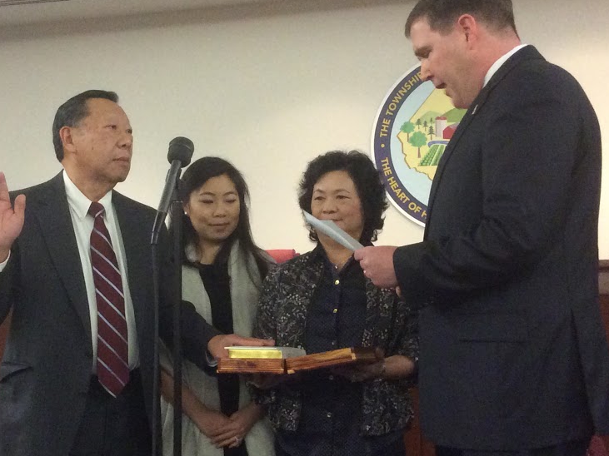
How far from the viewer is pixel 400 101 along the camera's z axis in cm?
705

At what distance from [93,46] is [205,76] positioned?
106 cm

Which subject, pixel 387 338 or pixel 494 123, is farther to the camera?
pixel 387 338

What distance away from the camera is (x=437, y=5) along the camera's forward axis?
1854 millimetres

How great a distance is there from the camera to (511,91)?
1.70m

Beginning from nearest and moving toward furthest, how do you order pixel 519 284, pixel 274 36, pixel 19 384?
1. pixel 519 284
2. pixel 19 384
3. pixel 274 36

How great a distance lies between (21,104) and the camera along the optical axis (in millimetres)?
7841

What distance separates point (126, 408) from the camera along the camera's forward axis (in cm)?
207

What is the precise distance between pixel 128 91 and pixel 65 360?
590cm

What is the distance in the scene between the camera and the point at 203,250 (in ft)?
8.57

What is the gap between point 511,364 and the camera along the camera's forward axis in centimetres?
162

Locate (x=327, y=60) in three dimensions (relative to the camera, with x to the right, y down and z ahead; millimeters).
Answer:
(181, -1323, 7240)

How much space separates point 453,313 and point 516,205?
238 millimetres

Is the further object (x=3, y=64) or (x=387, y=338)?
(x=3, y=64)

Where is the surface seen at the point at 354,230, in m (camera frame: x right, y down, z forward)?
(0.13, 0.01, 2.42)

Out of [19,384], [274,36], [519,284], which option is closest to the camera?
[519,284]

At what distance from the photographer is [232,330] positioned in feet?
8.17

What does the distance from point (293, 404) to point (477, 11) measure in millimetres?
1000

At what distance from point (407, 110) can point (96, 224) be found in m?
5.14

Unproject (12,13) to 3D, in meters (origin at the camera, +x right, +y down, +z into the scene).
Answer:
(-2.43, -1.79, 7.52)

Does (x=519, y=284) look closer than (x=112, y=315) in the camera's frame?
Yes

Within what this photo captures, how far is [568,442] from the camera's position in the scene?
1654 mm

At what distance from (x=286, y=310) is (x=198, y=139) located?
210 inches
